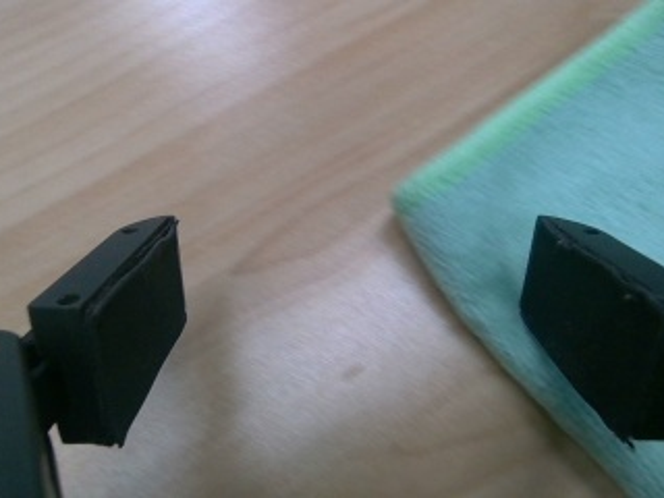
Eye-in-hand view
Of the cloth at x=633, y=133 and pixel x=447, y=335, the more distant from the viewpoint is the cloth at x=633, y=133.
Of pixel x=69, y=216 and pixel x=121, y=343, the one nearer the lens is pixel x=121, y=343.
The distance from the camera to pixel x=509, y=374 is 10.3 cm.
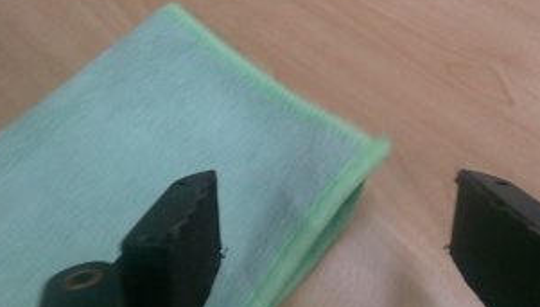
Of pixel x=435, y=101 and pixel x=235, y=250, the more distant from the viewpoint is pixel x=435, y=101.
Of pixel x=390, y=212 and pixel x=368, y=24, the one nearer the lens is pixel x=390, y=212.
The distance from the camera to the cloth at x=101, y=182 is 15.3 cm.
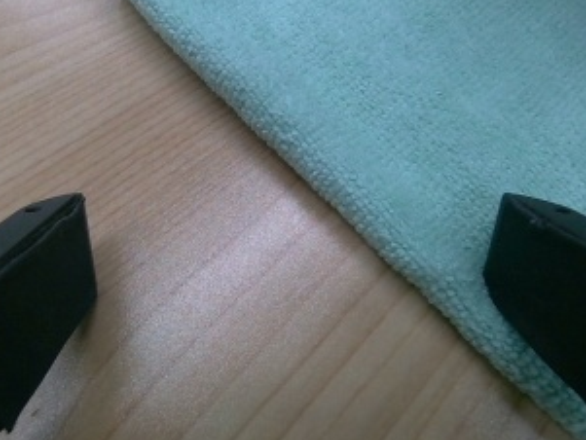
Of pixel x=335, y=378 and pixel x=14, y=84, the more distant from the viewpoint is pixel x=14, y=84.
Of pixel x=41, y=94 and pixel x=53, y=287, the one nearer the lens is pixel x=53, y=287.
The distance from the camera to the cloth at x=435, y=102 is 11.2 cm.
